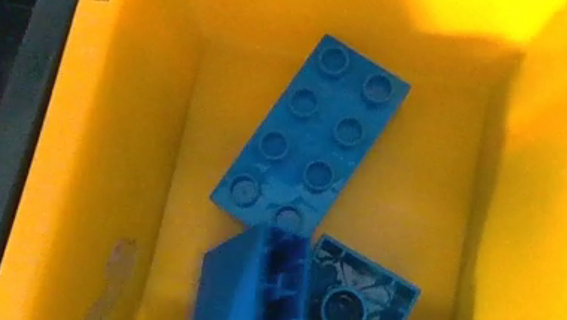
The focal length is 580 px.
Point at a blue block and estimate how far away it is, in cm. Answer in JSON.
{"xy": [254, 277], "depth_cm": 14.8}
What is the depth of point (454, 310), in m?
0.179
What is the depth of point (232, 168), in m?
0.177
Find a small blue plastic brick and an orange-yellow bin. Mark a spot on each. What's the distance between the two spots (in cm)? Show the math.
Small blue plastic brick: pixel (321, 127), depth ≈ 17.7 cm
Orange-yellow bin: pixel (490, 193), depth ≈ 16.8 cm
Gap across the image ≈ 5.2 cm
Depth gap = 17.7 - 16.8 = 0.9 cm
Straight-line distance = √(gap across the image² + depth gap²) = √(5.2² + 0.9²) = 5.3 cm
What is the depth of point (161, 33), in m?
0.157
